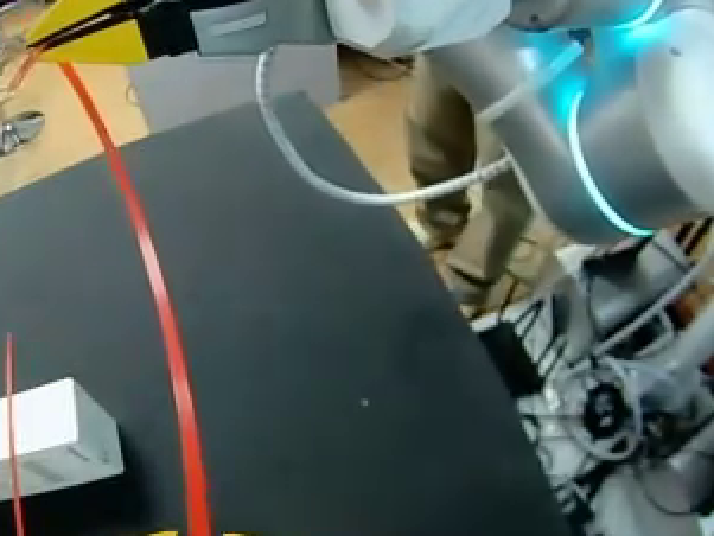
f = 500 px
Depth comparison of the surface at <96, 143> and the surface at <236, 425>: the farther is the surface at <96, 143>.
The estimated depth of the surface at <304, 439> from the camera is 46.6 cm.
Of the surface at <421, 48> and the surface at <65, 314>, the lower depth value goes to the surface at <421, 48>.
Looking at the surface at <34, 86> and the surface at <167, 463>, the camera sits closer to the surface at <167, 463>.
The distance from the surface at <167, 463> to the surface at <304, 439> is 13.9 cm.
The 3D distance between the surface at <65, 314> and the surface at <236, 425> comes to 27.0 cm.
